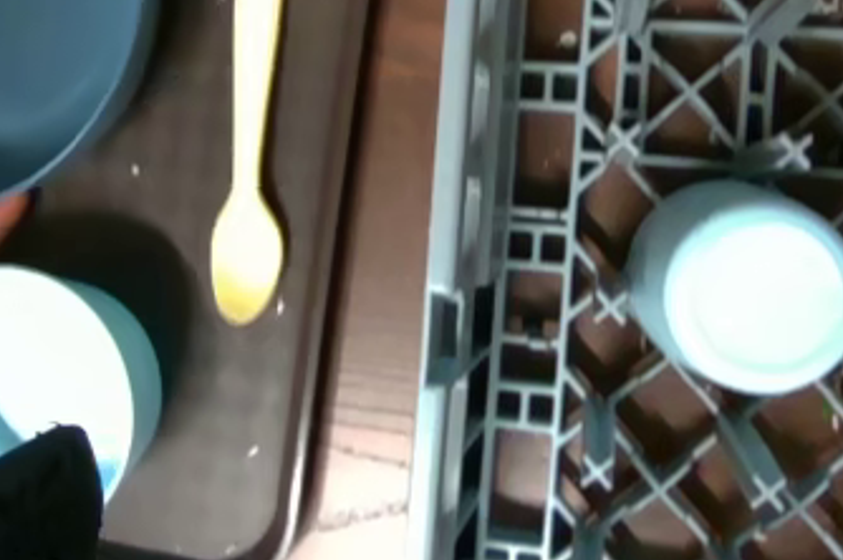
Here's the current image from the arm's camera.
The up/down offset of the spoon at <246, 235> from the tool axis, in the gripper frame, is 10 centimetres down.
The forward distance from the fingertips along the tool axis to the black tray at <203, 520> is 21 centimetres.
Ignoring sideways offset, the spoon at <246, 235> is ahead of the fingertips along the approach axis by 25 centimetres.
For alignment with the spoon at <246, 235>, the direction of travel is left.
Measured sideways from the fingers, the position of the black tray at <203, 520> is 13 centimetres to the left.
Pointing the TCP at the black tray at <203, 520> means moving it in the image down.
